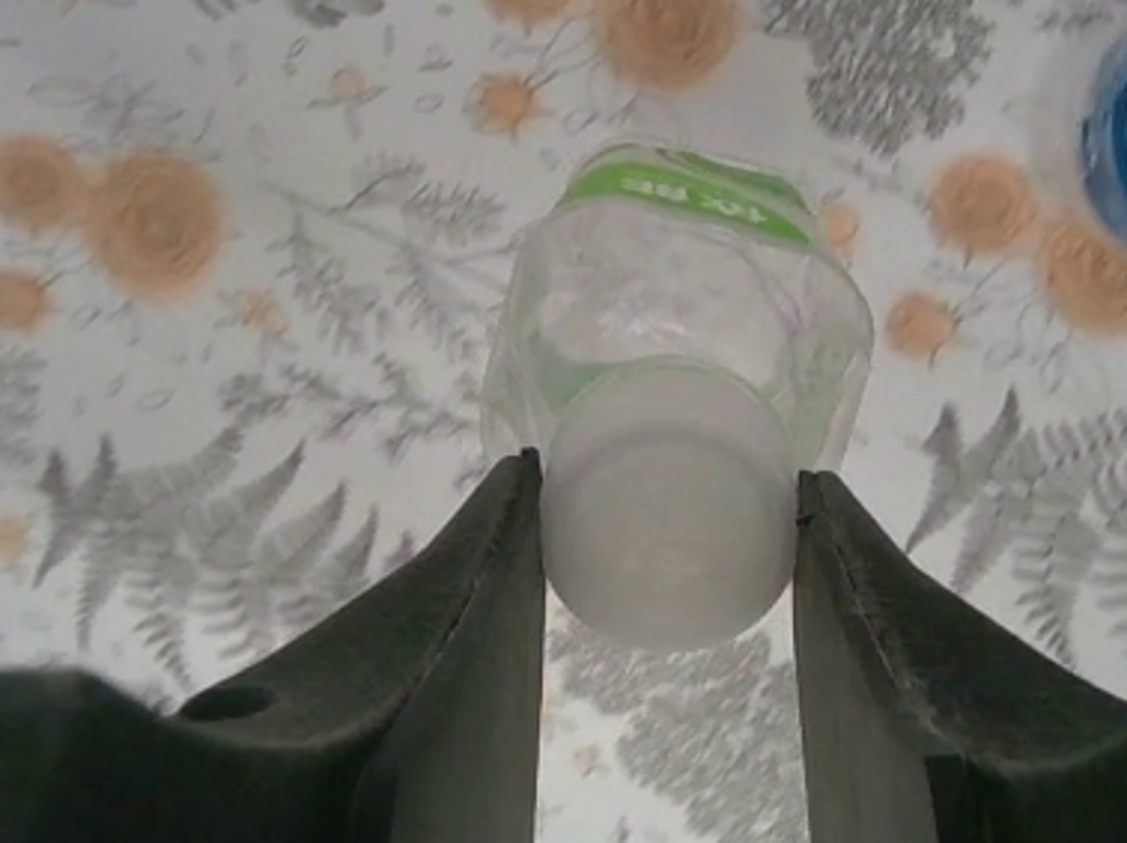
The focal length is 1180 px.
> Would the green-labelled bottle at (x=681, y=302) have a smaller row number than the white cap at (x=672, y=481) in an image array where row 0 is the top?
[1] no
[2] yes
[2] yes
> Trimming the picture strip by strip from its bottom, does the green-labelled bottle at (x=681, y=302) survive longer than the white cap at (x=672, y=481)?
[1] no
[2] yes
[2] yes
